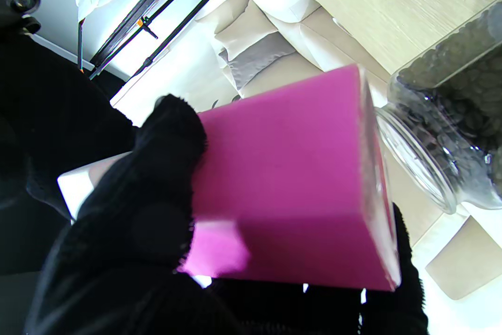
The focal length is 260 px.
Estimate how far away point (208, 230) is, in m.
0.081
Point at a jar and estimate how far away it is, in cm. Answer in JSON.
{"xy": [477, 115], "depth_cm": 13.7}
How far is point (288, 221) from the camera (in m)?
0.067
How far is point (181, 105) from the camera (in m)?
0.082
